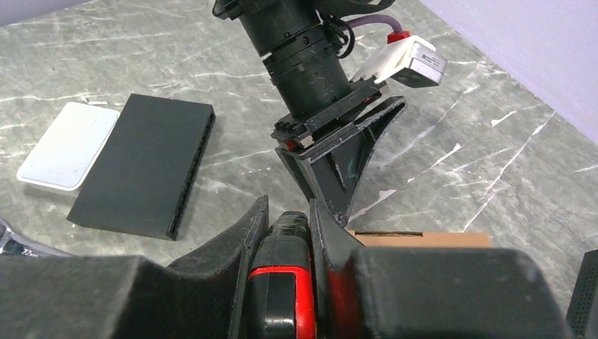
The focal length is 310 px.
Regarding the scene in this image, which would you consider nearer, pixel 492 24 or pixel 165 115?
pixel 165 115

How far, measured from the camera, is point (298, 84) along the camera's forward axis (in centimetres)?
23.7

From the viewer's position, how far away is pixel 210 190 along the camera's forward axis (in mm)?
339

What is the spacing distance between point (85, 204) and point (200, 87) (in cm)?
19.4

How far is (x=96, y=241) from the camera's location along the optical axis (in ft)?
1.006

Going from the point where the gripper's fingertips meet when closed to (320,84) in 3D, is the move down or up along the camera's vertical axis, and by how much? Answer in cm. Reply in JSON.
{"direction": "up", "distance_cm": 8.3}

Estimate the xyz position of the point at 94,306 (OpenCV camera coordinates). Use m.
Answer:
(-0.021, 0.014, 0.031)

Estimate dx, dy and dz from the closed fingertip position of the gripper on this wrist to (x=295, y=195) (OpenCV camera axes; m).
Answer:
(-0.004, 0.011, 0.192)

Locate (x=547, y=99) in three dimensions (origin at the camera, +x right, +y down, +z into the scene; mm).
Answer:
(340, -96, 423)

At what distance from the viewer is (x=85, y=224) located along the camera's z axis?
298 millimetres

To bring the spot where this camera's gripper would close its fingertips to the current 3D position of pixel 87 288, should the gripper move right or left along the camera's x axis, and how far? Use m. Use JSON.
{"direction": "left", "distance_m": 0.017}

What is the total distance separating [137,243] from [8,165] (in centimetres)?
18.4

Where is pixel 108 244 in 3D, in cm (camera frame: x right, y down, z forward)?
(-19.8, 7.7, 30.6)

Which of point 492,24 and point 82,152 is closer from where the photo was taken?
point 82,152

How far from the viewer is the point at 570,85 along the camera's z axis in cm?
39.4

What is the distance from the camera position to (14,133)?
0.359 metres

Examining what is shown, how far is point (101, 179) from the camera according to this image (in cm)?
31.2

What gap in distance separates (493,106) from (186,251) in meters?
0.428

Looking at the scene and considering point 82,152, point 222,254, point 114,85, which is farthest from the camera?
point 114,85

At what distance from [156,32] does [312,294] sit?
0.491m

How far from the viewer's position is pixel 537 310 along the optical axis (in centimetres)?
3.0

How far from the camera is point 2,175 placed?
0.334 meters

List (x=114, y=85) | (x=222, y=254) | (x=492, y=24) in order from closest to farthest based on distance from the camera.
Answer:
(x=222, y=254), (x=114, y=85), (x=492, y=24)

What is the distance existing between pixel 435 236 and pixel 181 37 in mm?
428

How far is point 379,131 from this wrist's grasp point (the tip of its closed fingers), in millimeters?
131

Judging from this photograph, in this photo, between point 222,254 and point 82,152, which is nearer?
point 222,254

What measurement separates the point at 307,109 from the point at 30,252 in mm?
299
